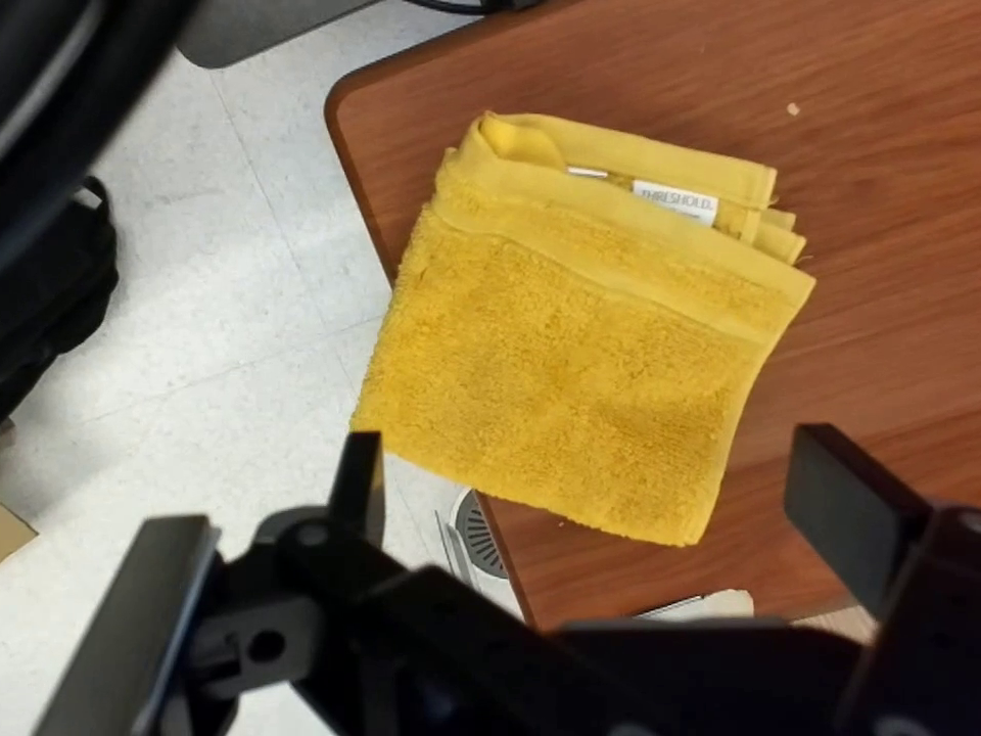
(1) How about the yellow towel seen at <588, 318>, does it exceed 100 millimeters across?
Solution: Yep
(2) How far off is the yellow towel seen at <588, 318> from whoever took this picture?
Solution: Around 34.7 centimeters
